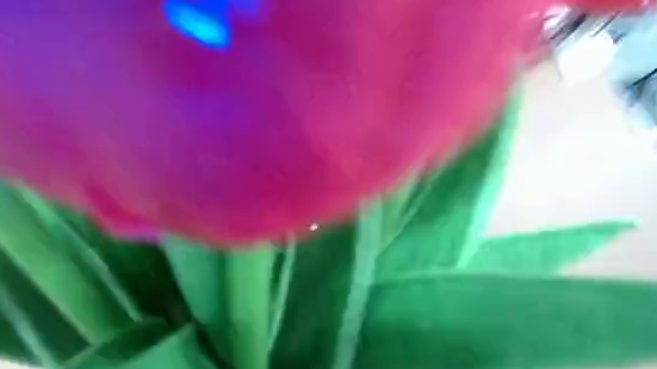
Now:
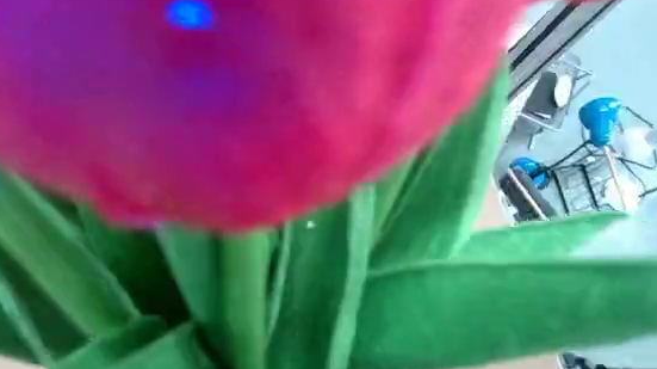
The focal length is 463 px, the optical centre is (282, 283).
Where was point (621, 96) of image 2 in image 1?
out of view
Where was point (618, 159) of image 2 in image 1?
out of view
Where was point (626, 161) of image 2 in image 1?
out of view
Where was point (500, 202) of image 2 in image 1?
[638, 129]
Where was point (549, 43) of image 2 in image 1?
out of view
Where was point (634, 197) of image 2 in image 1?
out of view
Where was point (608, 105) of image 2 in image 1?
out of view
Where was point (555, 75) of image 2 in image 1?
out of view
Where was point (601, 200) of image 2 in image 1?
out of view
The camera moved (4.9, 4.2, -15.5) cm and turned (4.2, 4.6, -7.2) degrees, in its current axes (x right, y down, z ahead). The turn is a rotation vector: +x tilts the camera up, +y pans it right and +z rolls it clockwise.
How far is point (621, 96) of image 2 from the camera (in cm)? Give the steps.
Match in image 1: out of view, so can't triangulate
Depth ≈ 160.6 cm
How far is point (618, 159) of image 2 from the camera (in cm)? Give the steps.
Match in image 1: out of view, so can't triangulate
Depth ≈ 164.7 cm
